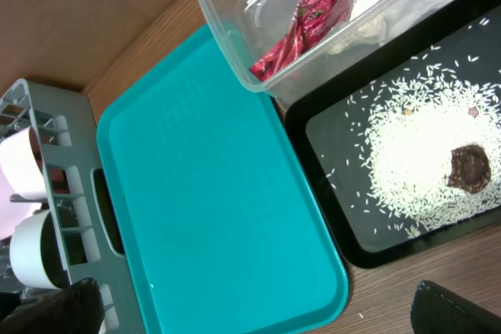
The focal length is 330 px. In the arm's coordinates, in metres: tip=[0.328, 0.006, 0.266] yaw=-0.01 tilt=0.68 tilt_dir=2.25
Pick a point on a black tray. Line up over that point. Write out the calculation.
Black tray: pixel (368, 250)
Spot straight below the gripper: (376, 231)
Error right in the image: about -0.008 m
Error up in the image: about -0.020 m
Image right, in the arm's axes = (cos(yaw), sin(yaw)) = (cos(-0.01), sin(-0.01)) = (1.000, -0.010)
Image up, in the arm's axes = (-sin(yaw), cos(yaw)) = (0.010, 1.000)
Move = error right * image right + error up * image up = -0.008 * (1.000, -0.010) + (-0.020) * (0.010, 1.000) = (-0.008, -0.020) m
Target = tip + move = (0.328, 0.006) + (-0.008, -0.020) = (0.320, -0.014) m
Distance to move = sqrt((-0.008)^2 + (-0.020)^2) = 0.022 m
Lined up to begin with (within 0.02 m)? 0.022 >= 0.02, so no
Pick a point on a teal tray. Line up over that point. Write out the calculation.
Teal tray: pixel (240, 275)
Spot straight below the gripper: (376, 231)
Error right in the image: about -0.163 m
Error up in the image: about -0.063 m
Image right, in the arm's axes = (cos(yaw), sin(yaw)) = (cos(-0.01), sin(-0.01)) = (1.000, -0.010)
Image up, in the arm's axes = (-sin(yaw), cos(yaw)) = (0.010, 1.000)
Move = error right * image right + error up * image up = -0.163 * (1.000, -0.010) + (-0.063) * (0.010, 1.000) = (-0.164, -0.061) m
Target = tip + move = (0.328, 0.006) + (-0.164, -0.061) = (0.164, -0.055) m
Distance to move = sqrt((-0.164)^2 + (-0.061)^2) = 0.175 m
Lined up to begin with (within 0.02 m)? 0.175 >= 0.02, so no
